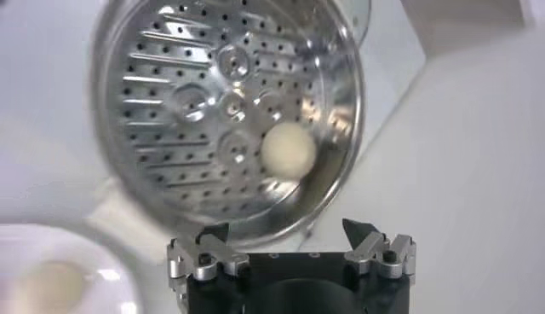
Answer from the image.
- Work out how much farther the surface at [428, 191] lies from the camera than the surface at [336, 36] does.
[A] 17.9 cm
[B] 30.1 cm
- A
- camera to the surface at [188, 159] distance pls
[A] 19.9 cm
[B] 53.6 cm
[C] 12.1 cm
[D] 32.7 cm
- D
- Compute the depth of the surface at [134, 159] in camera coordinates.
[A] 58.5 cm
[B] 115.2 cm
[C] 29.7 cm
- C
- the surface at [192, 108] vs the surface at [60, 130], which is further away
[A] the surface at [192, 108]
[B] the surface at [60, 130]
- B
